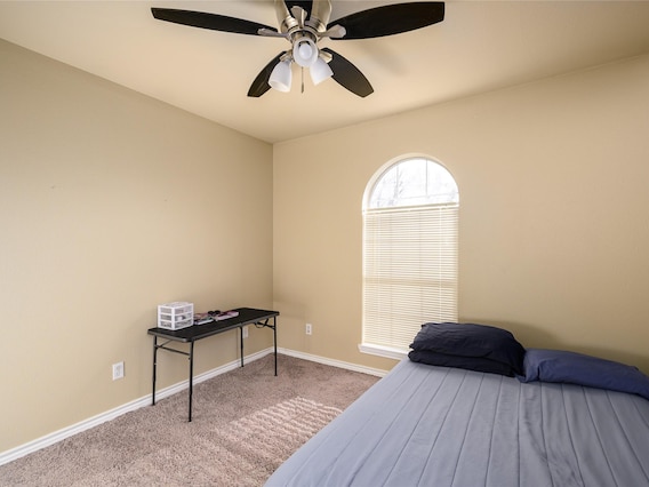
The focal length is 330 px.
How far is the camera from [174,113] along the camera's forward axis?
2952mm

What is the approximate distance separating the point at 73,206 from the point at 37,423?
1.45 meters

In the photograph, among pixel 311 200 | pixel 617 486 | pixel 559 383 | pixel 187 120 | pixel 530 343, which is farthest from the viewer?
pixel 311 200

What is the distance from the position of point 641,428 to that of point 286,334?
3.12 m

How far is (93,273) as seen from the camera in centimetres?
242

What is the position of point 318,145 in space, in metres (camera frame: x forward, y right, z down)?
(3.68, -0.07, -1.11)

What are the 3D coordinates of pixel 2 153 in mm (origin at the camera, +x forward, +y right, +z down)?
(2020, -1973, -551)

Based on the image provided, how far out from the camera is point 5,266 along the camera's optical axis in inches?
79.9

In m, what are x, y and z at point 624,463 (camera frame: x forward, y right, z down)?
(1.20, 1.12, 0.82)

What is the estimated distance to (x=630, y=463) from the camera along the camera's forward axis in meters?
1.20

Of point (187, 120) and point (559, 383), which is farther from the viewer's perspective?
point (187, 120)

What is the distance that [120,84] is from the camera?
2.56 meters

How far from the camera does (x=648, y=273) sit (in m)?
2.15

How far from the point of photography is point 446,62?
2239 mm

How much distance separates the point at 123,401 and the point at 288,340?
5.73 ft

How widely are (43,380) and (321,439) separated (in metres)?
2.01

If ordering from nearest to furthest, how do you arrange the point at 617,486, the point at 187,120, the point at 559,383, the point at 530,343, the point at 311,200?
the point at 617,486 < the point at 559,383 < the point at 530,343 < the point at 187,120 < the point at 311,200

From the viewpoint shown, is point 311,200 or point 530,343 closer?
point 530,343

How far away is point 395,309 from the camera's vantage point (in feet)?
10.6

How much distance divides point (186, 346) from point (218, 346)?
17.3 inches

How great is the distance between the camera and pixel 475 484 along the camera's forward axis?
110cm

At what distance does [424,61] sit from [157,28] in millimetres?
1689
